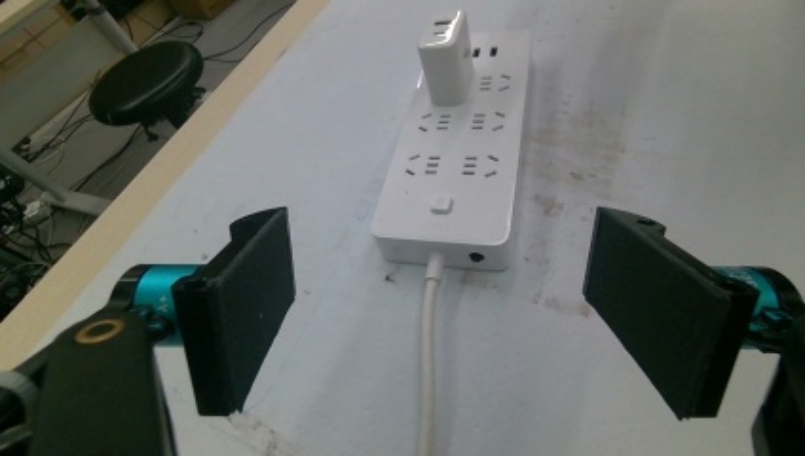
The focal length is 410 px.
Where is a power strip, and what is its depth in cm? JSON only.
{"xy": [445, 206], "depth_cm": 25.4}
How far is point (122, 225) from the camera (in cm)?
38.0
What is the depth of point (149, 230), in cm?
35.4
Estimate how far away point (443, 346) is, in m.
0.23
